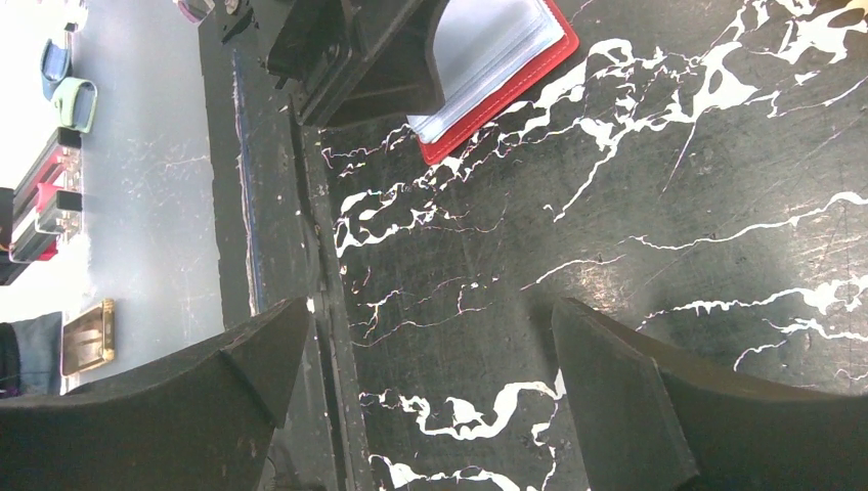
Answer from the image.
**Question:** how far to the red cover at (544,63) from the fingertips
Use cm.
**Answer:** approx 14.6 cm

